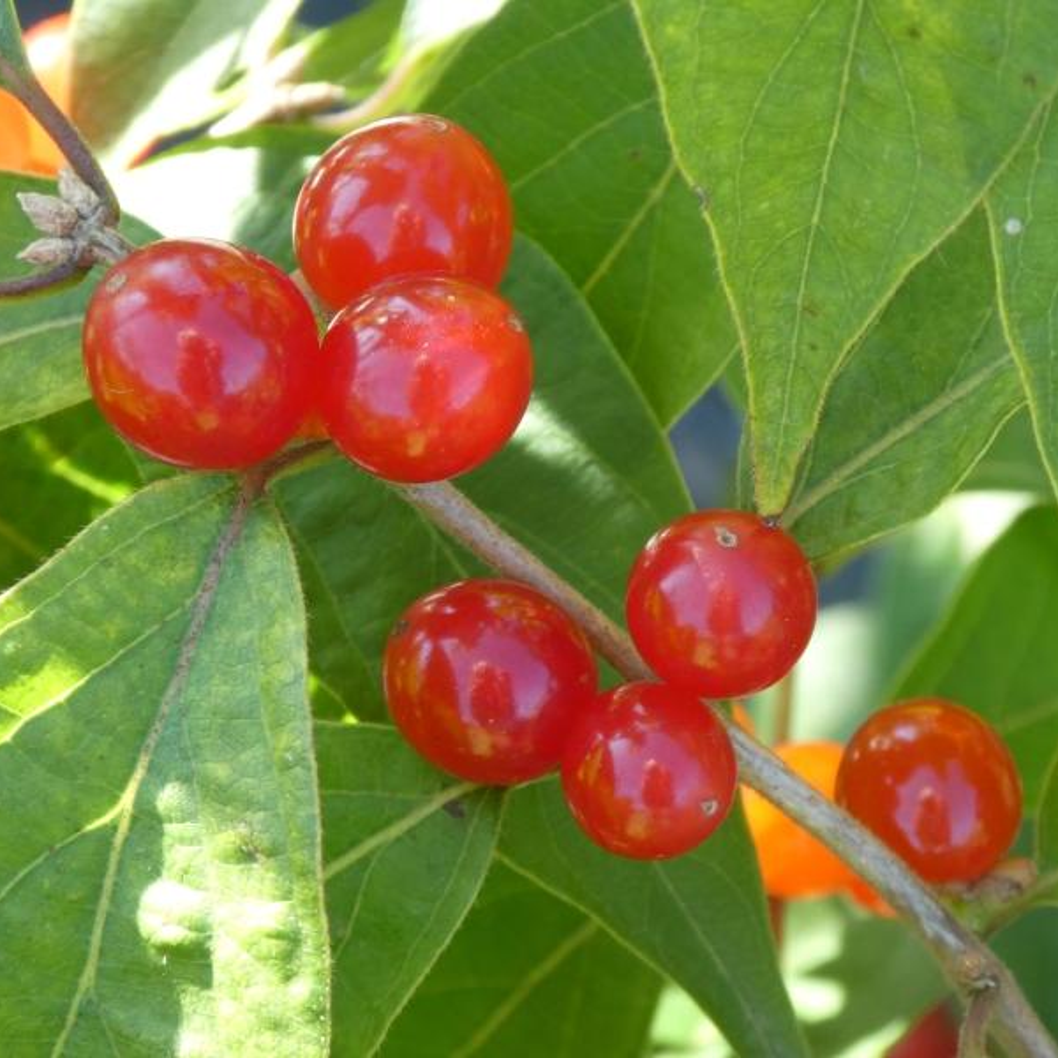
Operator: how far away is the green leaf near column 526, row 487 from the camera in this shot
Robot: 99 millimeters.
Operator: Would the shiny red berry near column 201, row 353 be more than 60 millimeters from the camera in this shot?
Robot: Yes.
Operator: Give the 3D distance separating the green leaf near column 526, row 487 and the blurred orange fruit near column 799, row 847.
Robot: 26 millimeters.
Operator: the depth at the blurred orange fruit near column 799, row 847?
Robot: 119 millimeters.
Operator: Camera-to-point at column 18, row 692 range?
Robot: 84 millimeters.
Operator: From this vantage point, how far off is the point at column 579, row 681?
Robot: 92 millimeters.
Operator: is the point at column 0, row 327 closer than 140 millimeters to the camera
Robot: Yes.
